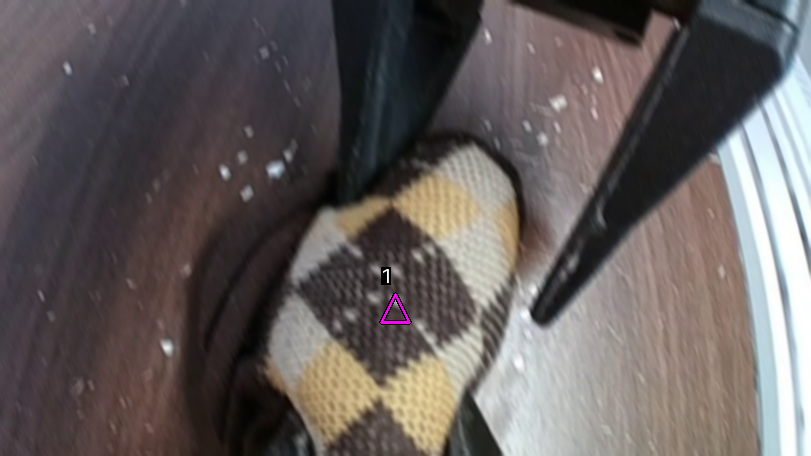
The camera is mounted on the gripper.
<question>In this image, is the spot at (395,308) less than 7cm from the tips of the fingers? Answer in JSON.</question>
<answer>{"estimate": true}</answer>
